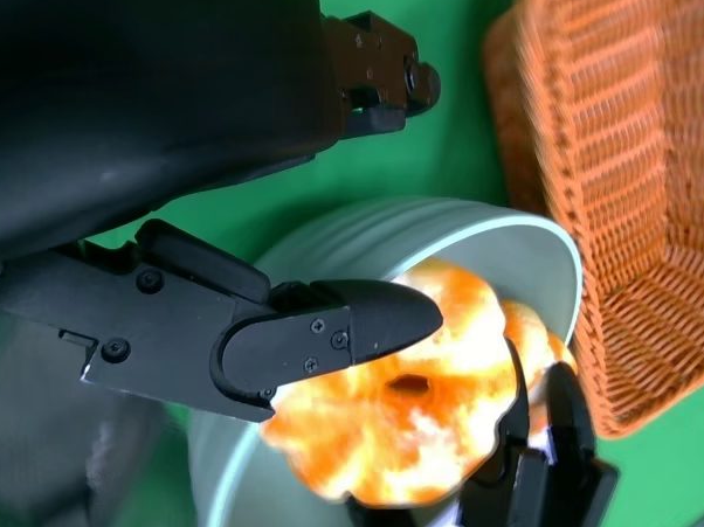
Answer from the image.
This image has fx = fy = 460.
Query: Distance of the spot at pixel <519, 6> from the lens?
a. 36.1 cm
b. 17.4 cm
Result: b
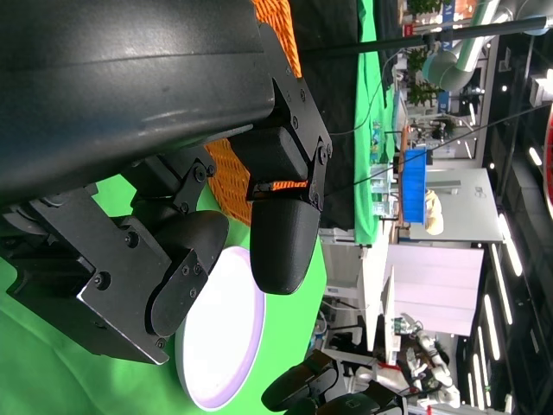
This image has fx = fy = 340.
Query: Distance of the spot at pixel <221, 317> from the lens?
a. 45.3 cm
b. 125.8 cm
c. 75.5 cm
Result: a
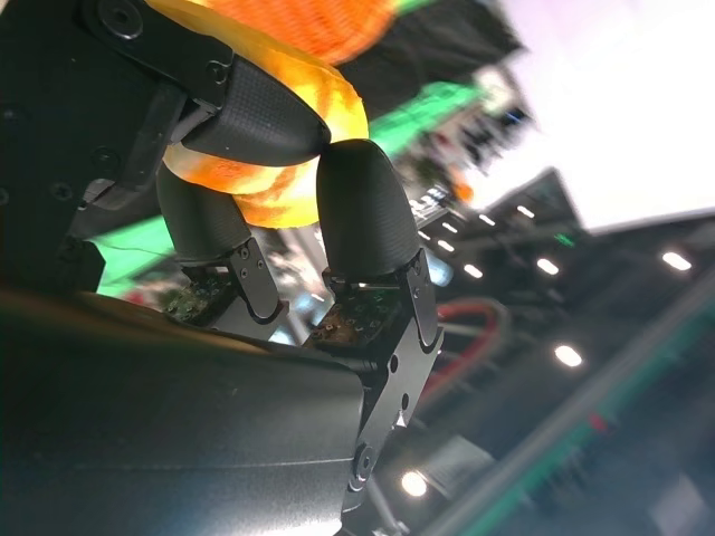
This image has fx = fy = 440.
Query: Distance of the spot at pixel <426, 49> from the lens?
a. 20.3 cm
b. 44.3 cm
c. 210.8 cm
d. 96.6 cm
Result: d
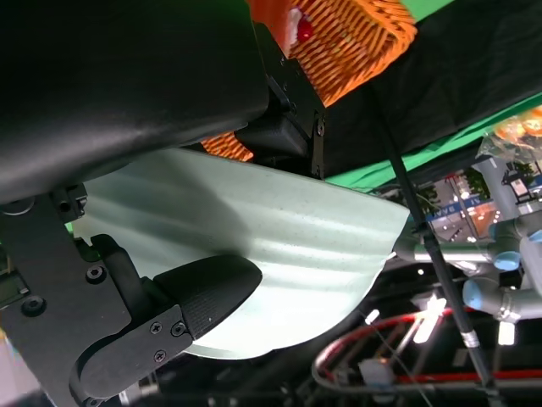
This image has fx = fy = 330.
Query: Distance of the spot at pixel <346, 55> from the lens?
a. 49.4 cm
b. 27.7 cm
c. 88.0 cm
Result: b
